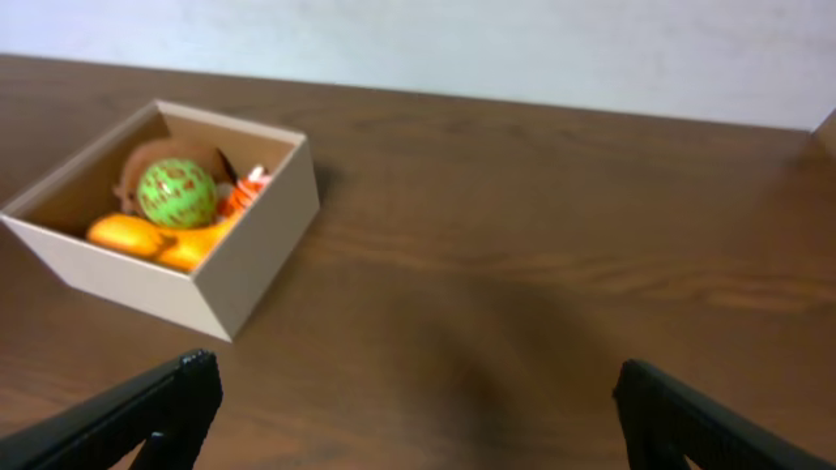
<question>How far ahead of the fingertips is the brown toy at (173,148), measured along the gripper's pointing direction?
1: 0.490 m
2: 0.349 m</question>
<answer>2</answer>
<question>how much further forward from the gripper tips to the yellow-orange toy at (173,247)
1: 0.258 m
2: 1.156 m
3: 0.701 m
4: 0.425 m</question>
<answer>1</answer>
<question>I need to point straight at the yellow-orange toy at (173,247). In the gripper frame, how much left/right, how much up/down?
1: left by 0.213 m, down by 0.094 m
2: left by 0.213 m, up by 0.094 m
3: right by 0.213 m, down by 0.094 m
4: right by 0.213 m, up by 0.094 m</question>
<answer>1</answer>
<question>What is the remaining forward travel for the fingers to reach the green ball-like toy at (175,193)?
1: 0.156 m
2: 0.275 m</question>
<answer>2</answer>
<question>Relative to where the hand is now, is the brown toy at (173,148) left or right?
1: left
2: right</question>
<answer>1</answer>
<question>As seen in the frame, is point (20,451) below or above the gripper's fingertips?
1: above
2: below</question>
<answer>2</answer>
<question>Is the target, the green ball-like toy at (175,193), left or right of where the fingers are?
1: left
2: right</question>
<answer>1</answer>
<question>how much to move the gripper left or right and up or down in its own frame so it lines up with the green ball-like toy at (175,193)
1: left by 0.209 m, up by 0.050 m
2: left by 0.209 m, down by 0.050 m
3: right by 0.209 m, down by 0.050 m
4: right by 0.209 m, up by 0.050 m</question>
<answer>2</answer>
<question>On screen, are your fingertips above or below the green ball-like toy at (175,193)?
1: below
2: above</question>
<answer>1</answer>
